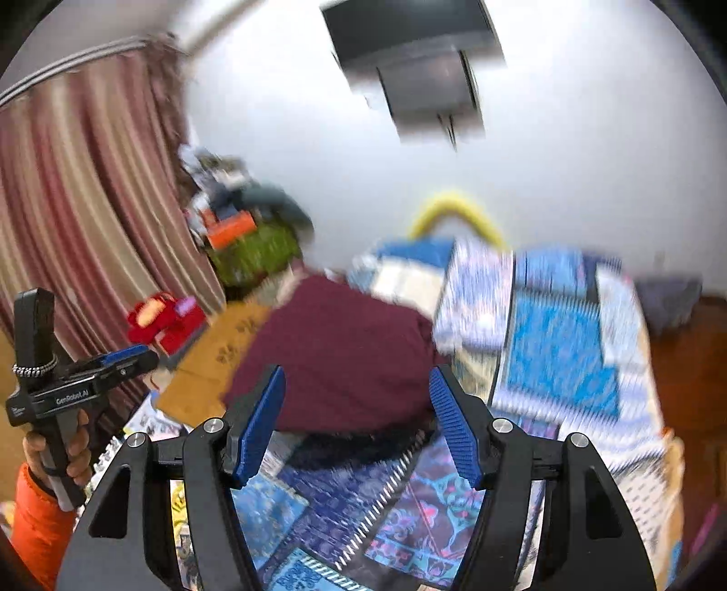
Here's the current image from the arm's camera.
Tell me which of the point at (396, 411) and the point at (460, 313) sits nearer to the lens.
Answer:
The point at (396, 411).
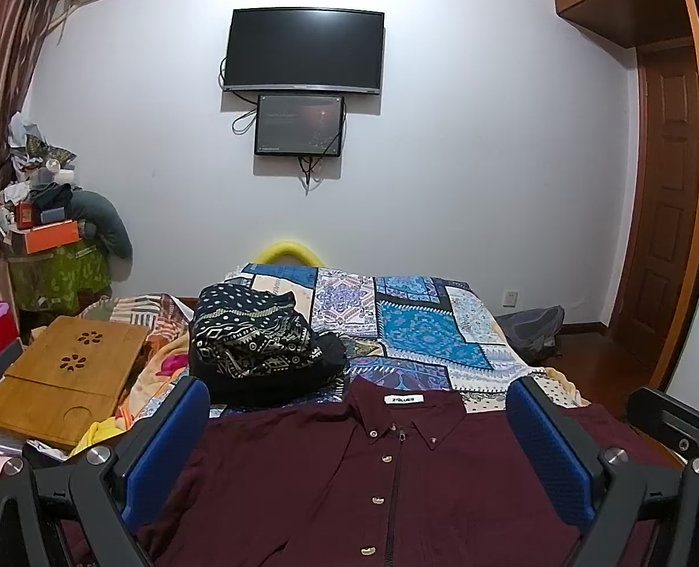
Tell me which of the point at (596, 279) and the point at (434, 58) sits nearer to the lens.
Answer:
The point at (434, 58).
